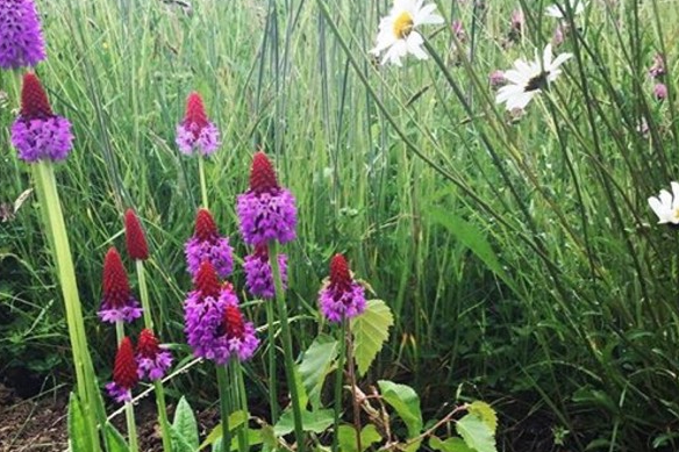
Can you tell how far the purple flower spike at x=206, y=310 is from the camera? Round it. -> approx. 41 in
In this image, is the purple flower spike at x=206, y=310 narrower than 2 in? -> yes
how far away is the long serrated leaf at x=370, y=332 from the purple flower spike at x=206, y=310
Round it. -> approx. 7 in
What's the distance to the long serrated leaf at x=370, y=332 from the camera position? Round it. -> approx. 46 in
